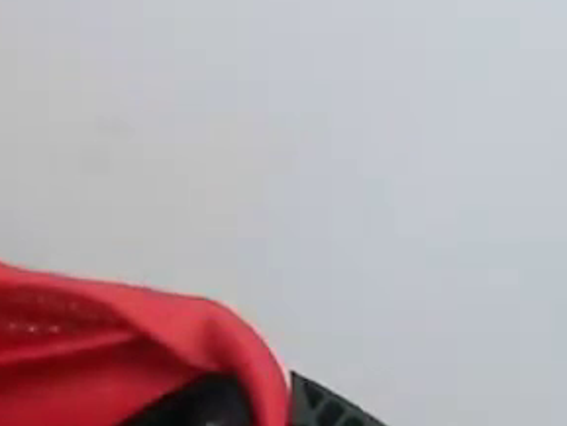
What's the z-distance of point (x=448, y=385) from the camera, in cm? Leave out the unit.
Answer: 36.0
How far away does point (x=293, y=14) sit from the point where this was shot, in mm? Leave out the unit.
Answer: 309
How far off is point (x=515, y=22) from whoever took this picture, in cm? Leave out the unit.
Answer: 30.9
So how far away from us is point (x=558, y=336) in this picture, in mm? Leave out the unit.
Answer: 348
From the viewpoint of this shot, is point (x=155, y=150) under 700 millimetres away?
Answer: Yes
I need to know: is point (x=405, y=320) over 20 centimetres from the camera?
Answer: Yes
